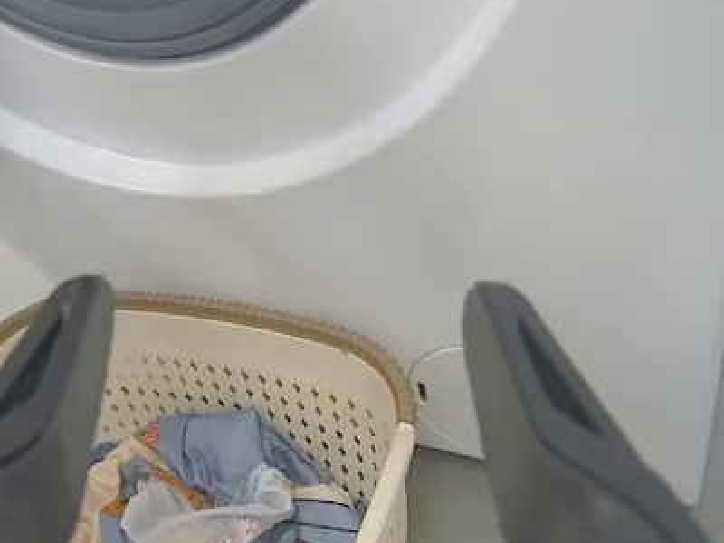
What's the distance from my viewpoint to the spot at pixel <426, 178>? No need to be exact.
It's roughly 41 centimetres from the lens.

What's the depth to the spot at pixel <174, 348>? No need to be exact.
Close to 56 centimetres.

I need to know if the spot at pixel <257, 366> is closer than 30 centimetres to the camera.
no

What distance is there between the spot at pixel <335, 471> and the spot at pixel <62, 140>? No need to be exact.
Estimated: 25 centimetres.

